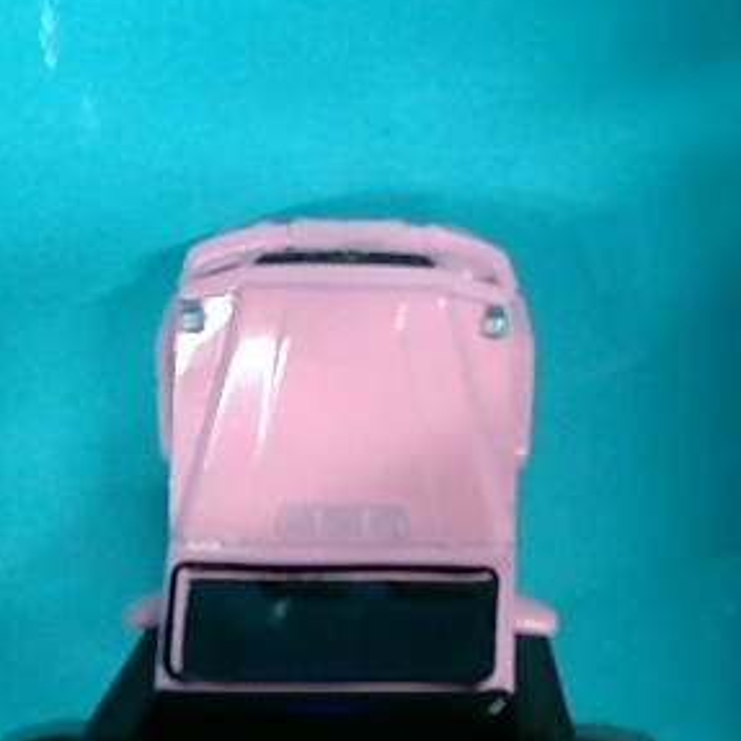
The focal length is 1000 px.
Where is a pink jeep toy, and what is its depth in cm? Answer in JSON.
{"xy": [344, 362], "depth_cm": 13.8}
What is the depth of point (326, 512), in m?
0.136
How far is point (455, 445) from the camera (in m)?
0.139
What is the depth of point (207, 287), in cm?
13.9
